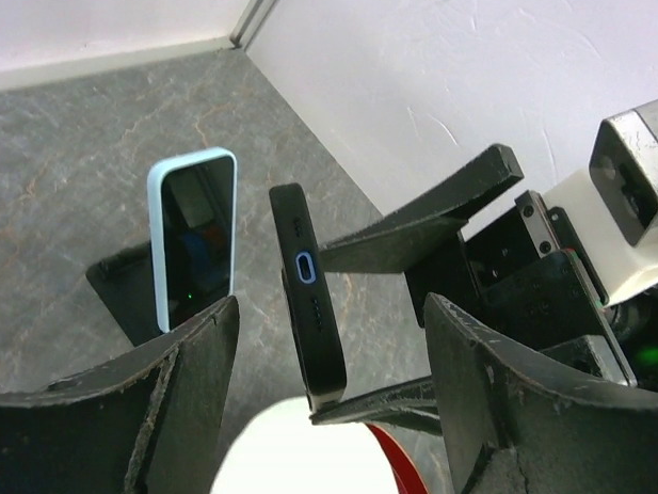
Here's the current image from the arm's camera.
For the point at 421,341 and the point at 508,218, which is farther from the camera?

point at 421,341

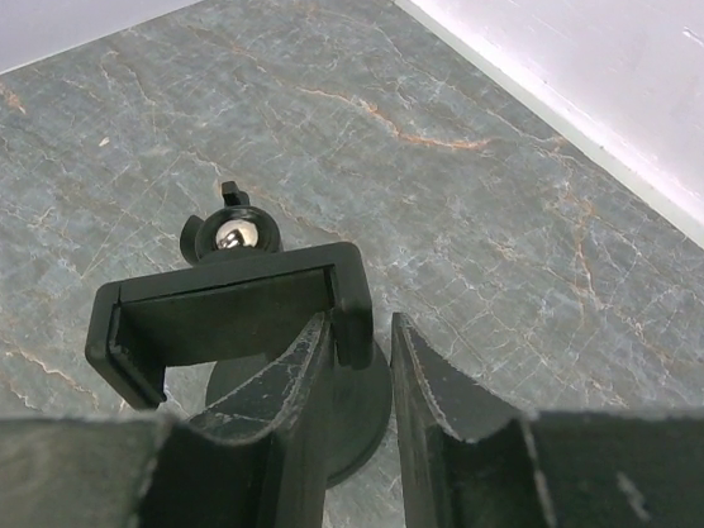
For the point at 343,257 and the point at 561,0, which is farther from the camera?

point at 561,0

